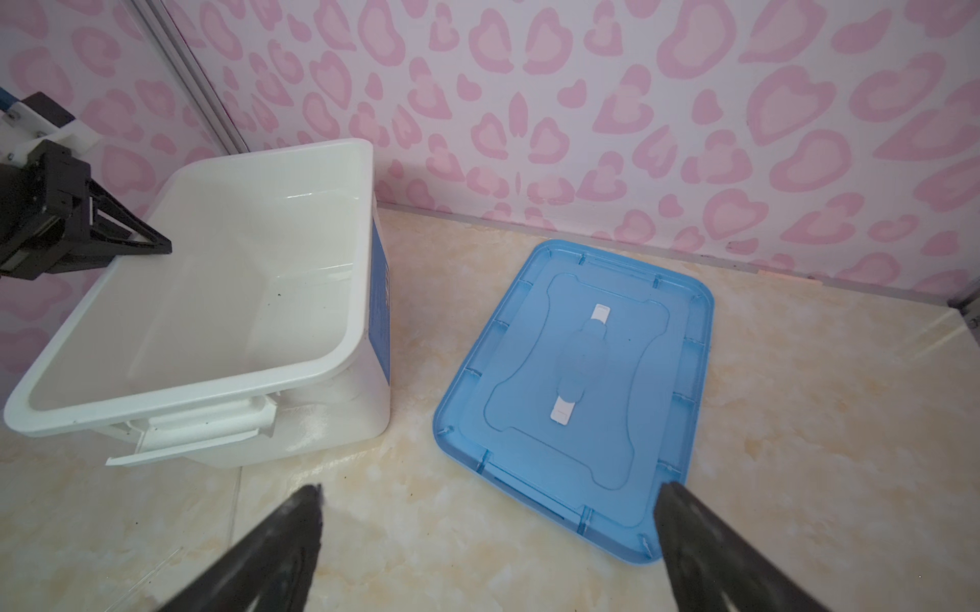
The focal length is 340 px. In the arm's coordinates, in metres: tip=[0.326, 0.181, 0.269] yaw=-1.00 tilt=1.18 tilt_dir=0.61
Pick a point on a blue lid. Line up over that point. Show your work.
Blue lid: pixel (566, 413)
Spot straight below the gripper: (514, 583)
Offset right in the image ≈ 0.065 m
Offset up in the image ≈ 0.136 m
Image right, in the arm's axes = (cos(yaw), sin(yaw)) = (cos(-1.00), sin(-1.00)) = (0.540, -0.841)
Image up, in the arm's axes = (-sin(yaw), cos(yaw)) = (0.841, 0.540)
Move = offset right · image right + offset up · image up = 0.065 · (0.540, -0.841) + 0.136 · (0.841, 0.540) = (0.149, 0.019) m
New position = tip + move = (0.326, 0.181) + (0.149, 0.019) = (0.475, 0.200) m
Length of the move = √(0.149² + 0.019²) = 0.150 m
Lined up to begin with (within 0.02 m)? 0.150 ≥ 0.02, so no
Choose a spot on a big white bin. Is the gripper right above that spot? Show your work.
Big white bin: pixel (219, 353)
Spot straight below the gripper: (514, 583)
Offset right in the image ≈ -0.329 m
Offset up in the image ≈ 0.203 m
Image right, in the arm's axes = (cos(yaw), sin(yaw)) = (cos(-1.00), sin(-1.00)) = (0.540, -0.841)
Image up, in the arm's axes = (-sin(yaw), cos(yaw)) = (0.841, 0.540)
Move = offset right · image right + offset up · image up = -0.329 · (0.540, -0.841) + 0.203 · (0.841, 0.540) = (-0.007, 0.386) m
New position = tip + move = (0.326, 0.181) + (-0.007, 0.386) = (0.319, 0.567) m
Length of the move = √((-0.007)² + 0.386²) = 0.386 m
Lined up (within 0.02 m)? 0.386 ≥ 0.02, so no
